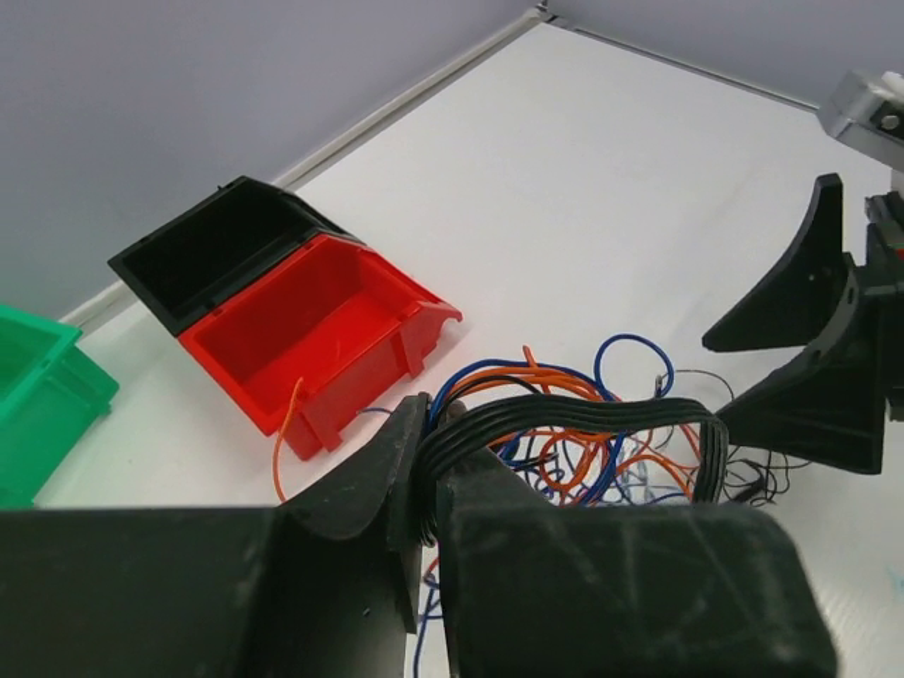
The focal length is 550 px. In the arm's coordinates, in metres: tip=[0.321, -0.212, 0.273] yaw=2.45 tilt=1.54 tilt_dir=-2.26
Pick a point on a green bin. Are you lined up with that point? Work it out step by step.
Green bin: pixel (54, 391)
Where the gripper would land if lowered straight down: (490, 613)
Gap right in the picture ≈ -0.320 m
Gap up in the picture ≈ 0.147 m
Picture right, in the arm's axes = (cos(yaw), sin(yaw)) = (cos(2.45), sin(2.45)) = (-0.770, 0.638)
Picture up, in the arm's axes = (-sin(yaw), cos(yaw)) = (-0.638, -0.770)
Move = gap right · picture right + gap up · picture up = -0.320 · (-0.770, 0.638) + 0.147 · (-0.638, -0.770) = (0.153, -0.317) m
New position = tip + move = (0.321, -0.212) + (0.153, -0.317) = (0.474, -0.529) m
Distance to move = √(0.153² + (-0.317)²) = 0.352 m
Lined up (within 0.02 m)? 0.352 ≥ 0.02, so no
